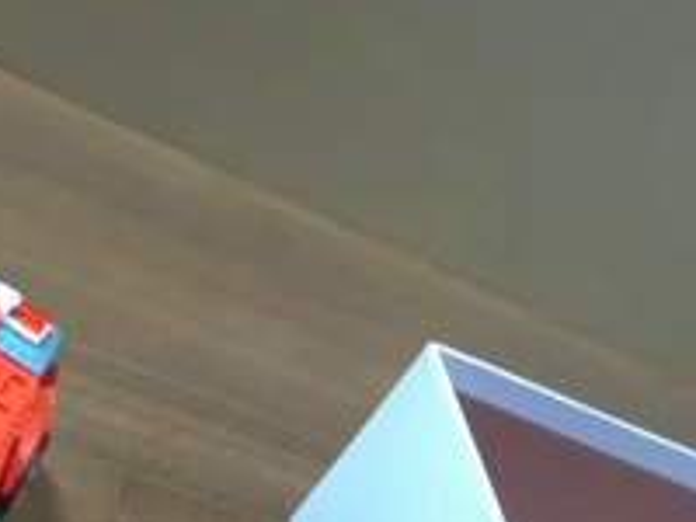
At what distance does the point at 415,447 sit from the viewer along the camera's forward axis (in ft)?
1.20

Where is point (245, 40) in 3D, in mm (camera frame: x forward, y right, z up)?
(606, -56, 117)

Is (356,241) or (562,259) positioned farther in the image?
(562,259)

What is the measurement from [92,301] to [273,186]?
0.21 metres

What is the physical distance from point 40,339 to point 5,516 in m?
0.07

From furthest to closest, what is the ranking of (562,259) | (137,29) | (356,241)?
(562,259), (356,241), (137,29)

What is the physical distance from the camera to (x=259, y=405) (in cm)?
46.9

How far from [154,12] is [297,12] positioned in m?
0.07

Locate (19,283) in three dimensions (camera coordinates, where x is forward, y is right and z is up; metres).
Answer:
(0.441, -0.132, -0.009)

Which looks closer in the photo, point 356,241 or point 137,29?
point 137,29

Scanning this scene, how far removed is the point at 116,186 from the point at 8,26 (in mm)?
111

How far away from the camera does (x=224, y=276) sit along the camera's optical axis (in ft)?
1.78

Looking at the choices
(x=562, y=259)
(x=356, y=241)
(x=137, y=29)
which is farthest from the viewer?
(x=562, y=259)

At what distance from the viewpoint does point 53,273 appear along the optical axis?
0.46m

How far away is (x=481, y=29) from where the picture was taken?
623 millimetres

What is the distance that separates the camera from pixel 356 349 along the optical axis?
0.56m

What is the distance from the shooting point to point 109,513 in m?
0.36

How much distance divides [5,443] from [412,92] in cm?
40.8

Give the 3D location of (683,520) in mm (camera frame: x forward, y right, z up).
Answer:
(440, 117, -93)

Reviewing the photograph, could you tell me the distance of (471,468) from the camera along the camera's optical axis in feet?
1.10

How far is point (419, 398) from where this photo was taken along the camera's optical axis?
0.37 metres

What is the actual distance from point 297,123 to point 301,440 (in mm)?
226
